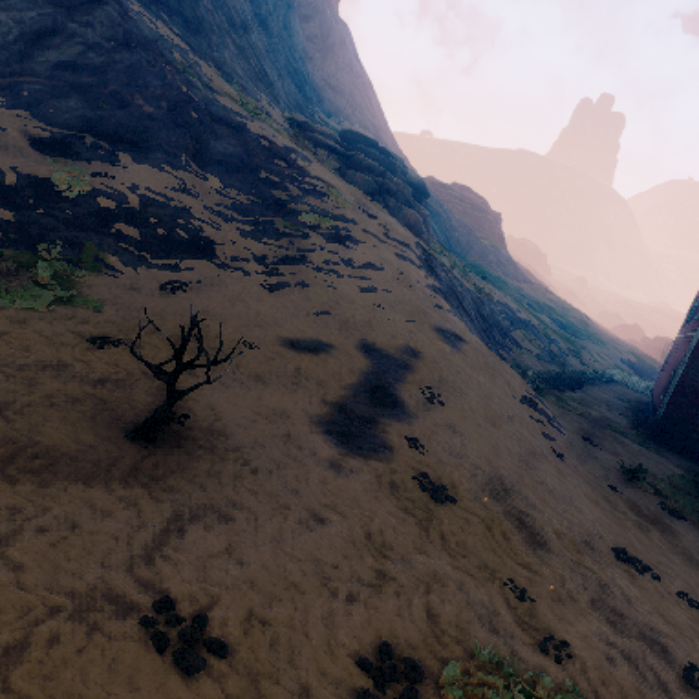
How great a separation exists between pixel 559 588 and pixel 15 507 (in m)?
7.10

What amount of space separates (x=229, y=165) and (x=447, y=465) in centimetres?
1558

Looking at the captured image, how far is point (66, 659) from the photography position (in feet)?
15.1

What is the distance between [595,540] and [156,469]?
7.97 m

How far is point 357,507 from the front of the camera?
8.73 metres

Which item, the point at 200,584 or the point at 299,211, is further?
the point at 299,211

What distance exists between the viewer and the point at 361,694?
5246 mm

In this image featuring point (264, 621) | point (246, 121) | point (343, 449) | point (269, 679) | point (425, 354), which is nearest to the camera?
point (269, 679)

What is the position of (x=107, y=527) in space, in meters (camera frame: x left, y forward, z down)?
(2.47, 6.22, 1.81)

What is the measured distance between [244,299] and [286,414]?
223 inches

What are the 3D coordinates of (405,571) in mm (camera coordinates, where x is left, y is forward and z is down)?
(-719, 7526, 2785)

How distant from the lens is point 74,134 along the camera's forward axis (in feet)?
63.2

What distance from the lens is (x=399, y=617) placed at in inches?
259

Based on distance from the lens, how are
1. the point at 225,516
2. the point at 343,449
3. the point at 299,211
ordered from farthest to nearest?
the point at 299,211 > the point at 343,449 > the point at 225,516

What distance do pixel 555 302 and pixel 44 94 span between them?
57794mm

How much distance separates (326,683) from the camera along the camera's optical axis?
209 inches

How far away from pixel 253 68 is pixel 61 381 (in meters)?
33.5

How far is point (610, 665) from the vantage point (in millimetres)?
7207

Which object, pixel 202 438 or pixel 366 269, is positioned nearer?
pixel 202 438

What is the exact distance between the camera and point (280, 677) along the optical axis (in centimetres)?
516

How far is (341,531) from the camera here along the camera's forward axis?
7867 millimetres

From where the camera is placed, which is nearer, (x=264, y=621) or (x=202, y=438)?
(x=264, y=621)

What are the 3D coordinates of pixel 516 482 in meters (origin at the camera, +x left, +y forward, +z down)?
(-3.42, 11.92, 2.67)
